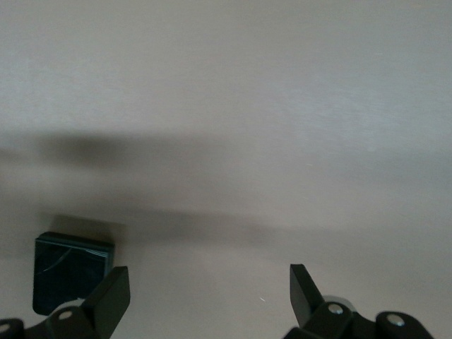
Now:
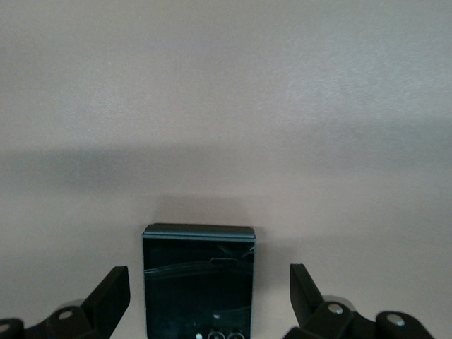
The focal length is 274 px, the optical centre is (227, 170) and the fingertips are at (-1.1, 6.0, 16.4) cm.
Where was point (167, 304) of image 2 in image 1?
[48, 288]
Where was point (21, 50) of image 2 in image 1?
out of view
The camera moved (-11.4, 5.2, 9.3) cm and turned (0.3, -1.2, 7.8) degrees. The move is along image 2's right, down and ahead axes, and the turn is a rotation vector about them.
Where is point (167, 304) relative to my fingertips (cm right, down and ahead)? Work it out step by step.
Match in image 1: (48, 288)
Lens distortion: small
Corrected for the turn = (48, 288) rotated by (-0.3, 1.2, -7.8) degrees = (73, 311)
Shift in x = 73 - 167 = -94 px
Pixels from centre = 73 - 227 = -154 px
Depth = (focal length * move right - pixels from centre * move ahead) / shift = (274 * (-11.4) - (-154) * 9.3) / (-94) = (-3123.6 - (-1432.2)) / (-94) = -1691.4 / (-94) = 18.0 cm
Right of the camera = (x - centre x) * depth / focal length = (167 - 227) * 18.0 / 274 = -3.9 cm
Down from the camera = (y - centre y) * depth / focal length = (304 - 170) * 18.0 / 274 = 8.8 cm
Offset = (right, down, depth) - fingertips = (-3.9, 8.8, 18.0) - (-1.1, 6.0, 16.4) = (-2.8, 2.8, 1.6) cm
Would the fingertips close on that exact spot? no
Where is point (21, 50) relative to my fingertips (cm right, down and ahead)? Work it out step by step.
Match in image 1: out of view, so can't triangulate
Estimated depth ~ 16.8 cm
Right of the camera ~ -12.8 cm
Down from the camera ~ -7.5 cm
Offset = (right, down, depth) - fingertips = (-12.8, -7.5, 16.8) - (-1.1, 6.0, 16.4) = (-11.7, -13.5, 0.4) cm
Would the fingertips close on that exact spot? no
